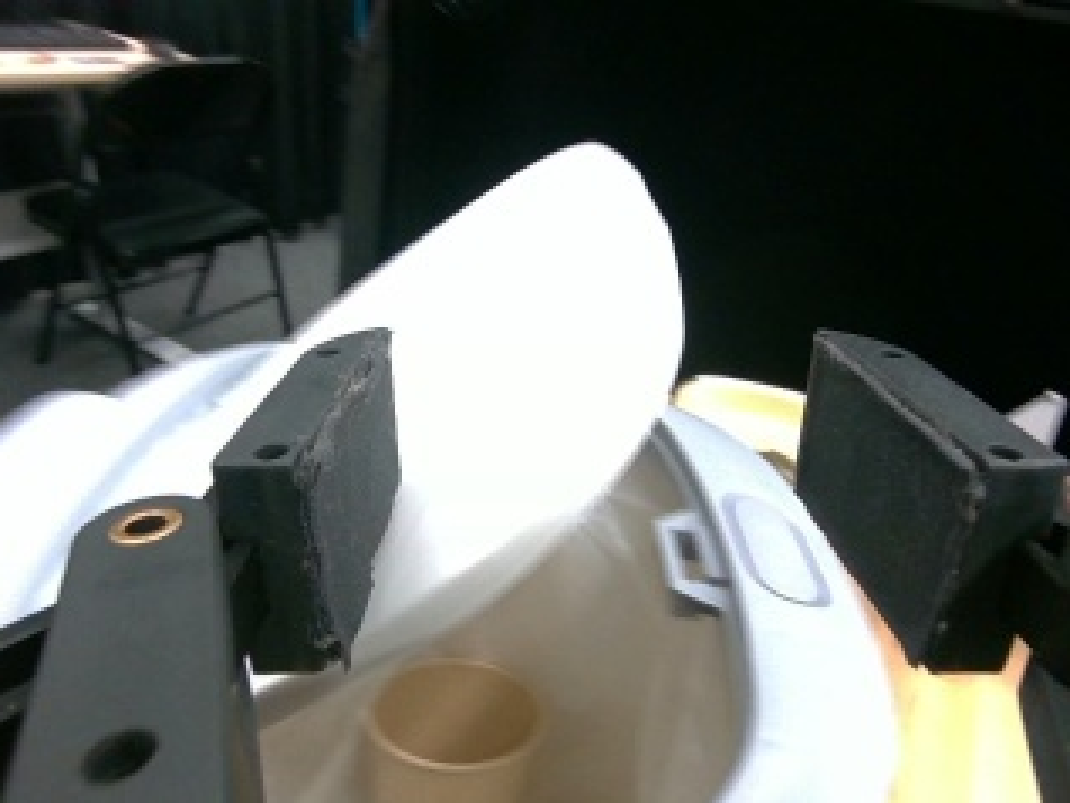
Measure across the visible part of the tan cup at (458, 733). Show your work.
True size ~ 6.8 cm
Opposite edges: (369, 733), (541, 733)
Size in the image = 541 - 369 = 172 px
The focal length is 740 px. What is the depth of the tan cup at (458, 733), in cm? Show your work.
Distance = focal length * true size / size in the image = 740 * 6.8 / 172 = 29.3 cm
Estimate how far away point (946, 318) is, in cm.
107.9
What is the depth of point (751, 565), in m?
0.188
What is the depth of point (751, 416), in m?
0.536
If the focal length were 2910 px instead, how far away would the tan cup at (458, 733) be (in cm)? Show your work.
Distance = focal length * true size / size in the image = 2910 * 6.8 / 172 = 115.0 cm
